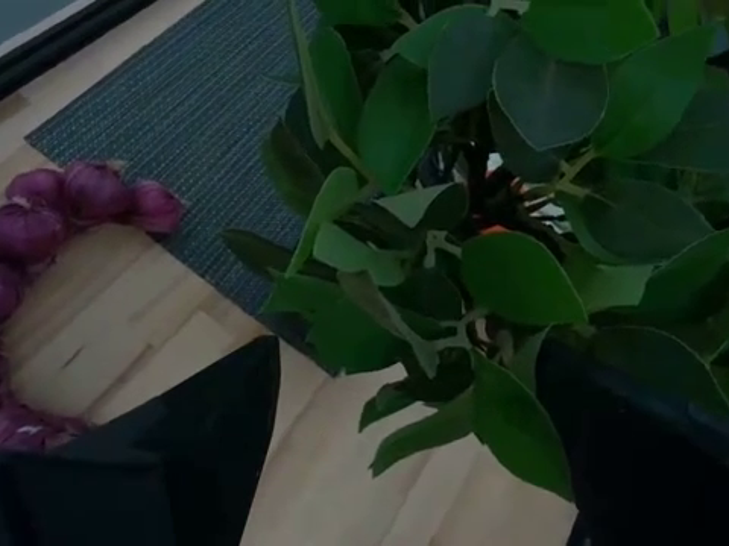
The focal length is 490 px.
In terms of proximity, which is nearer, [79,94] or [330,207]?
[330,207]

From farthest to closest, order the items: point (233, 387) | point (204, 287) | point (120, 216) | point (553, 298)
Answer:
point (204, 287) > point (120, 216) > point (553, 298) > point (233, 387)

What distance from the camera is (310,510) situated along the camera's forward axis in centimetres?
44.7

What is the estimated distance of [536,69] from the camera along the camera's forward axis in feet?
0.35

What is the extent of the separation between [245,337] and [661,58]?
408 mm

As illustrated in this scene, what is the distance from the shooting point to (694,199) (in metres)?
0.13

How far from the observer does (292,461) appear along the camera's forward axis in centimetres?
45.1

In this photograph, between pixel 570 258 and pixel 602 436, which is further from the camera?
pixel 570 258

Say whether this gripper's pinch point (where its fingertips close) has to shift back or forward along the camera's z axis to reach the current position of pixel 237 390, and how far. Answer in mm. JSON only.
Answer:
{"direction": "back", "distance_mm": 31}

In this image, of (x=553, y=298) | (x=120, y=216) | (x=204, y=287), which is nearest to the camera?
(x=553, y=298)

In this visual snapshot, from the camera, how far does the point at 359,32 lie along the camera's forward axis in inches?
5.18

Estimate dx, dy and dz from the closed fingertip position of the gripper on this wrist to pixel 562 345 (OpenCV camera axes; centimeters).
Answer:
(2.9, -0.6, -1.1)

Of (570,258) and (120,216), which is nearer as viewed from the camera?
(570,258)

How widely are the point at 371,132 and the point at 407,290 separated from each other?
0.04 metres

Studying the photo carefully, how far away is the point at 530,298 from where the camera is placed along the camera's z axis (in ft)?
0.37

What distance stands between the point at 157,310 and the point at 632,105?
41.3 cm

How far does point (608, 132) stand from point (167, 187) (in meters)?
0.43

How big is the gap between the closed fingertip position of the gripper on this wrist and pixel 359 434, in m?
0.40

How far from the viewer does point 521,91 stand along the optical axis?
0.10 m

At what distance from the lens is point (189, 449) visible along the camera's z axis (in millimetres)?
62

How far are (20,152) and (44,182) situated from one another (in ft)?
0.24

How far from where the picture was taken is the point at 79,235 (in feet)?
1.40

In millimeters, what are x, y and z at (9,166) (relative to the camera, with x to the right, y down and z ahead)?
(-303, -91, 419)

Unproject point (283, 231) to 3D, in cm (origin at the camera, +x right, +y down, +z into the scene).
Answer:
(-8.3, -4.2, 50.3)

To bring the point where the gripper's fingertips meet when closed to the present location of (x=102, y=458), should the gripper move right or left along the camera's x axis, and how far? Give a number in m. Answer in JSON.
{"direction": "left", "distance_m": 0.041}

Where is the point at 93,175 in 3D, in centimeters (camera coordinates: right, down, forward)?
(-20.9, -7.6, 38.0)

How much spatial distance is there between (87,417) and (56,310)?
0.09 meters
